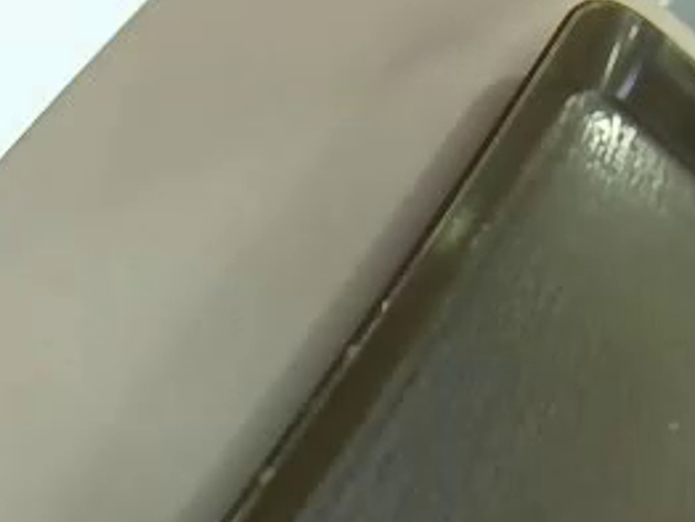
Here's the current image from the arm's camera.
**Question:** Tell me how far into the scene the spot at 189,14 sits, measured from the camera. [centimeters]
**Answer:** 27.6 centimetres

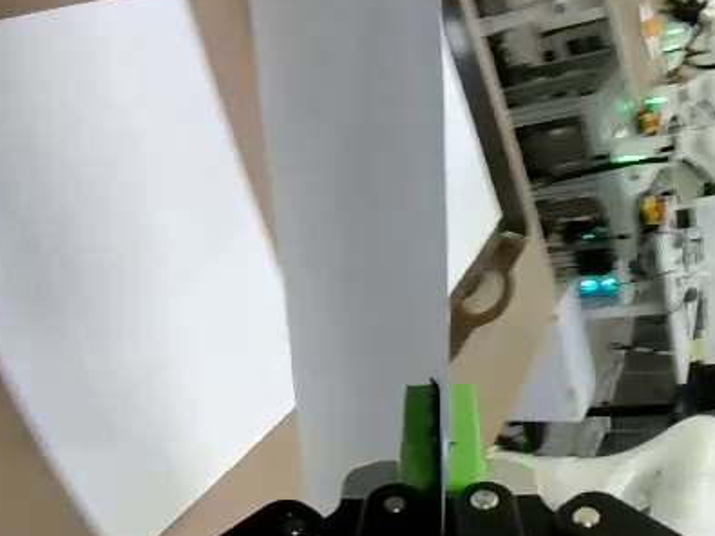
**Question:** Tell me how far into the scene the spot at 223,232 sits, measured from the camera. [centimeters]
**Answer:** 40.7 centimetres

